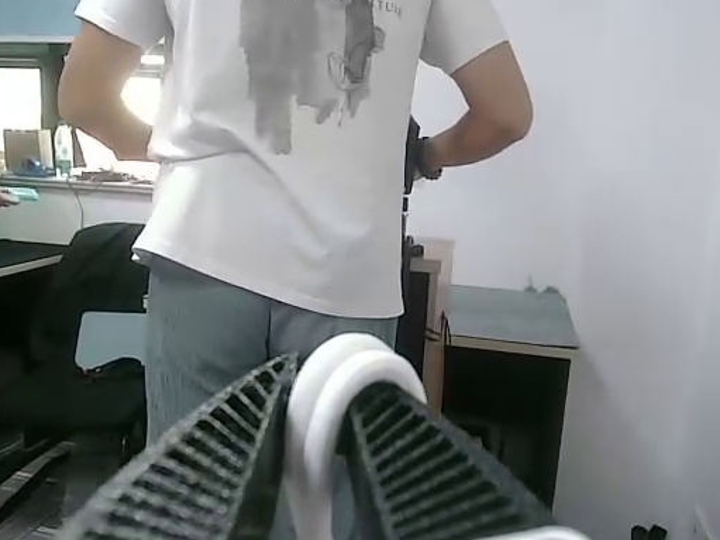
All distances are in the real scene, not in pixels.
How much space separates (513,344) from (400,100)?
0.727 m

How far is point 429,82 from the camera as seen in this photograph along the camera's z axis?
1620mm

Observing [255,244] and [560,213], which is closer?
[255,244]

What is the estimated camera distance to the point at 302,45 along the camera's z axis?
706mm

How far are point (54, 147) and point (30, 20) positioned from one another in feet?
1.388

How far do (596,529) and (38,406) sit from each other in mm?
1417

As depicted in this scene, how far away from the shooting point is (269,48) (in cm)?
70.0

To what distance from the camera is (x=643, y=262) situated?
1528 mm

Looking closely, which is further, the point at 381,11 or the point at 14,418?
the point at 14,418

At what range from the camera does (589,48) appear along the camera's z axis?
1544 millimetres

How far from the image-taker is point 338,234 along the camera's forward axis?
0.755 m

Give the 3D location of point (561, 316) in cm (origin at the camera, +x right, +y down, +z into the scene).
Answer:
(48.1, 11.1, 152.8)

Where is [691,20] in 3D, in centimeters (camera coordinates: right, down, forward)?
(74.3, -56.1, 142.8)

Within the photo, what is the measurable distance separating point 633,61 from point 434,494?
5.326 ft

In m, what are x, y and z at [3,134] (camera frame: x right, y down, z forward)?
(-1.205, -0.458, 2.149)

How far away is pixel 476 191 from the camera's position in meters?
1.698

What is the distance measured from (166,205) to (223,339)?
0.566ft

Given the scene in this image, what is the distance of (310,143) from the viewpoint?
73.4cm

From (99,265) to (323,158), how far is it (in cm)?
113.2

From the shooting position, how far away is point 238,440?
106 millimetres

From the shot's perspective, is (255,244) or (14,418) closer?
(255,244)
